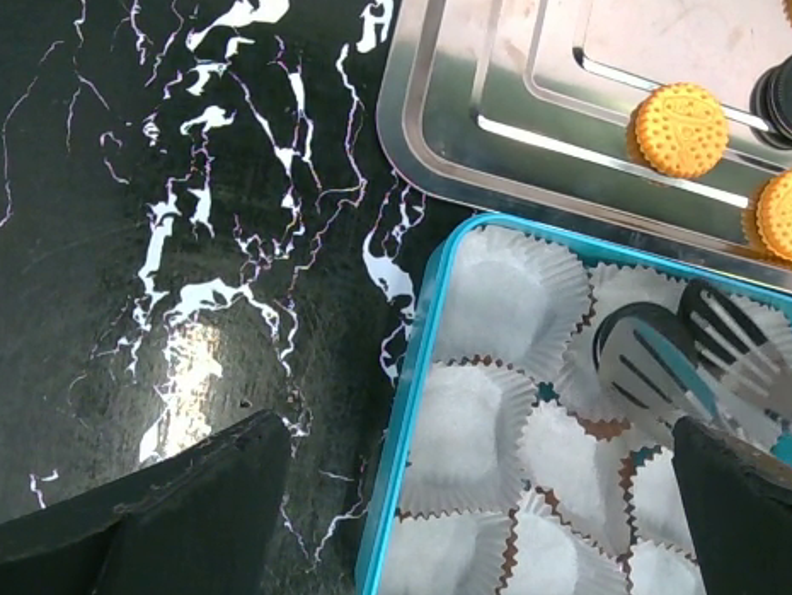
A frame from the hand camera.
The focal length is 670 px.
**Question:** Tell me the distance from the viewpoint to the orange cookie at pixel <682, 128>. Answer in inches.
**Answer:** 12.9 in.

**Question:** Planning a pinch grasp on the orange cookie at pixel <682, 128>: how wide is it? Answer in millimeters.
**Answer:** My estimate is 49 mm.

